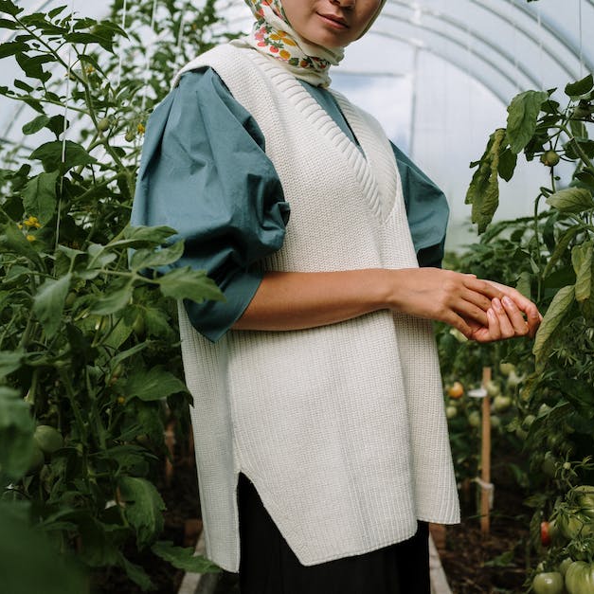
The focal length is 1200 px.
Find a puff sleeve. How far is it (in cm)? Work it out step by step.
Pixel: (212, 192)
Endpoints: (188, 73), (235, 321)
Apparent size = √((235 - 188)² + (321 - 73)²) = 252 px
Real size ≈ 33.1 cm
Depth = focal length · real size / apparent size = 1200 · 33.1 / 252 = 157.6 cm
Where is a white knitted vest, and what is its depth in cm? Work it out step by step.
Pixel: (326, 379)
Endpoints: (292, 76), (330, 557)
Apparent size = √((330 - 292)² + (557 - 76)²) = 482 px
Real size ≈ 66.5 cm
Depth = focal length · real size / apparent size = 1200 · 66.5 / 482 = 165.6 cm
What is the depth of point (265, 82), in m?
1.689
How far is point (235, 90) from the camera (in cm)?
164.2
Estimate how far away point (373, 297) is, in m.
1.621
